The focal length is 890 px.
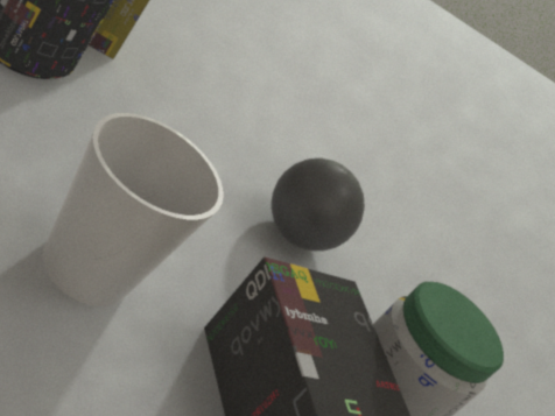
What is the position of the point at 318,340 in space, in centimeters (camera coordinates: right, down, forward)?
(2.3, 7.4, 49.9)

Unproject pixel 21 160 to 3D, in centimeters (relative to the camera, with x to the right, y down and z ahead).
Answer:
(-16.8, -3.1, 57.2)

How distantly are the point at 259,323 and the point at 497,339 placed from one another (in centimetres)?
14.7

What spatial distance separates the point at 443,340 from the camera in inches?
20.08

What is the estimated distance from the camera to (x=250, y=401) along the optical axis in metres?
0.502

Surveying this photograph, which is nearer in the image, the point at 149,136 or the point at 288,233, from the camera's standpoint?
the point at 149,136

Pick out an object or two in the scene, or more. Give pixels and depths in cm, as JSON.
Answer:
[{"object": "cup", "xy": [119, 224], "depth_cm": 47.0}, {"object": "ball", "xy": [317, 204], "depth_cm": 64.7}]

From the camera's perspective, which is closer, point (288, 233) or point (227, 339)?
point (227, 339)

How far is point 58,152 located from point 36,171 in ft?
0.108

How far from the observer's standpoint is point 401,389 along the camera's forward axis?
525 millimetres

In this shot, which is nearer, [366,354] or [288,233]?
[366,354]

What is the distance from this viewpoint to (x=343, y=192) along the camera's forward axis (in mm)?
652

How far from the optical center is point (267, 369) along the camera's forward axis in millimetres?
496

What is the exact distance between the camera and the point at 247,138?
77.0 cm

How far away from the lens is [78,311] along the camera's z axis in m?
0.509

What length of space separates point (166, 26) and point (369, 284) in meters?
0.317

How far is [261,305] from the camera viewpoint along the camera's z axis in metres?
0.516

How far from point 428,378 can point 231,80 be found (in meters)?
0.402
